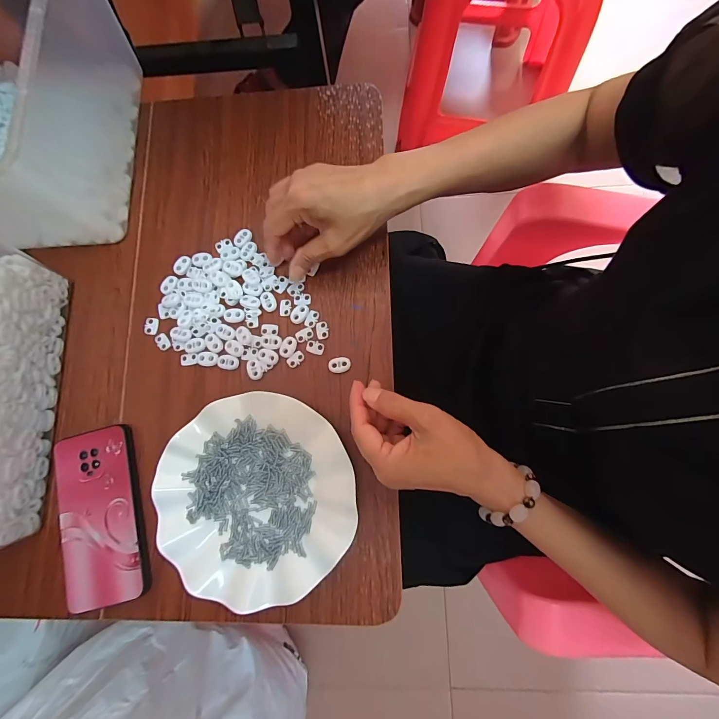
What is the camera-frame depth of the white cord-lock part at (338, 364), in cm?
34.6
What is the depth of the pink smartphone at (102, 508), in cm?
33.3
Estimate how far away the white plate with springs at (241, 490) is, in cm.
31.9
